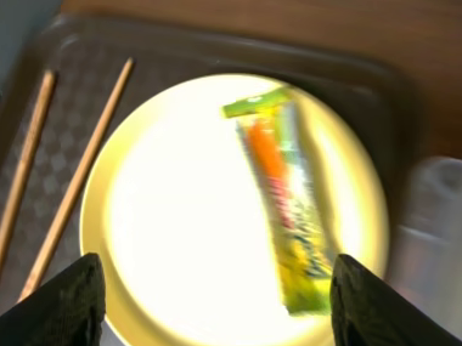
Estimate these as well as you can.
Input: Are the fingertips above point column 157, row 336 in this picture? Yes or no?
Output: yes
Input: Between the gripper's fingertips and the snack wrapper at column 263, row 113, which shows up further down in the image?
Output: the gripper's fingertips
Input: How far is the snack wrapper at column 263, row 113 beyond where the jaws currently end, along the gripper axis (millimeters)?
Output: 172
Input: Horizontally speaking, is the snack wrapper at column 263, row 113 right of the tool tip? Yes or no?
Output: yes
